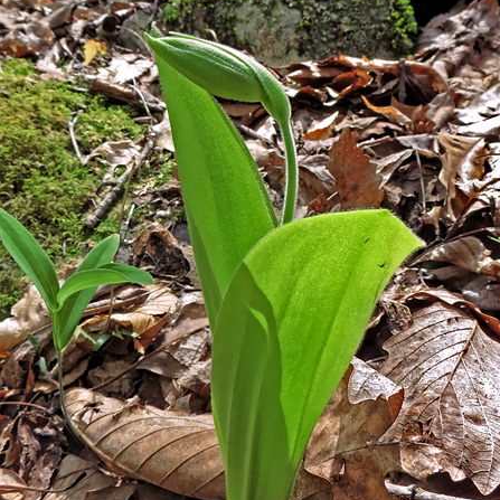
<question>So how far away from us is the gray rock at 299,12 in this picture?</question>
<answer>118.3 centimeters</answer>
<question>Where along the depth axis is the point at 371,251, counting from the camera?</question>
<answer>36.4 centimeters</answer>
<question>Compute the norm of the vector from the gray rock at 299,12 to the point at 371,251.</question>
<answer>93.8 centimeters</answer>
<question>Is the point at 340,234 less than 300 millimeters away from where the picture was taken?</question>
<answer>No</answer>
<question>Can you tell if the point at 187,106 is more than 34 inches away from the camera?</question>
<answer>No</answer>
